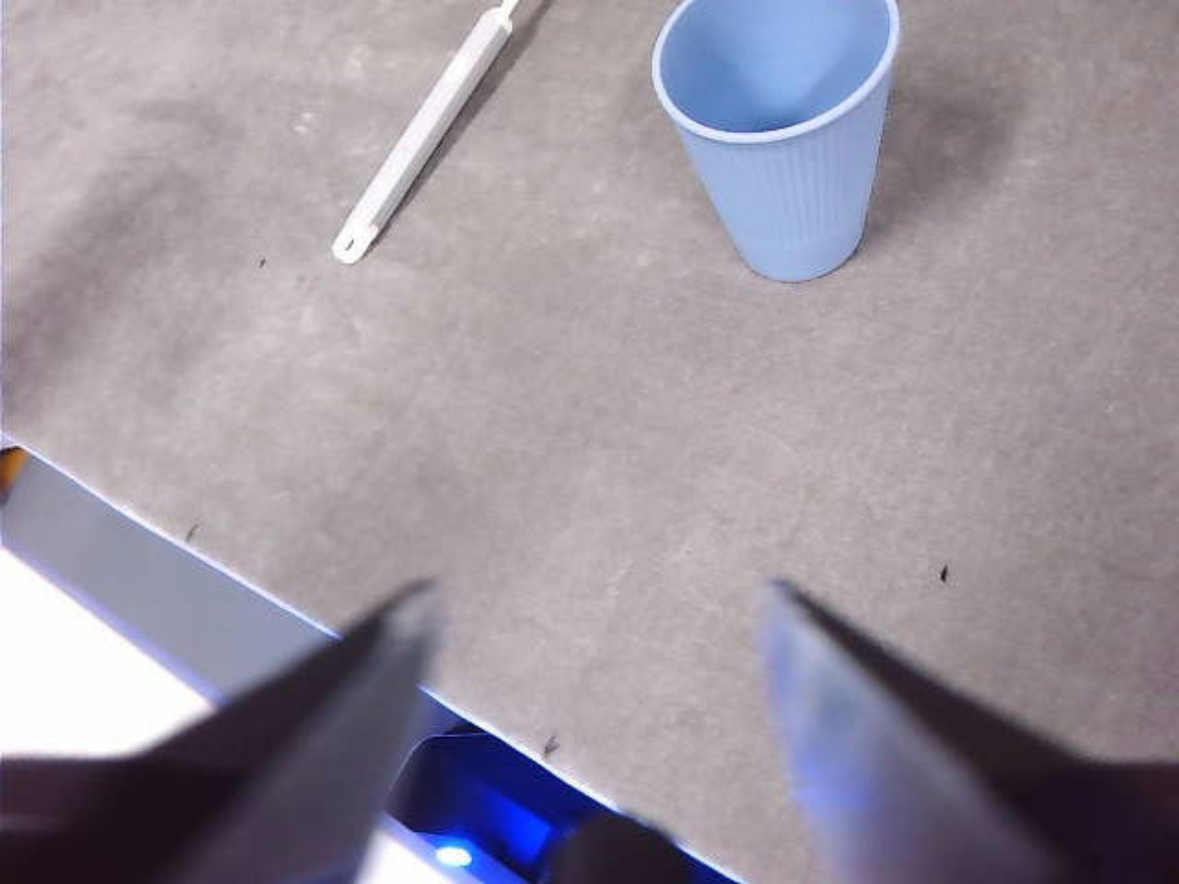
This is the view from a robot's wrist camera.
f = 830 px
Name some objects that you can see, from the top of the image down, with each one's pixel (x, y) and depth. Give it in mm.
1. blue plastic cup: [778, 107]; 348 mm
2. white plastic utensil: [380, 199]; 452 mm

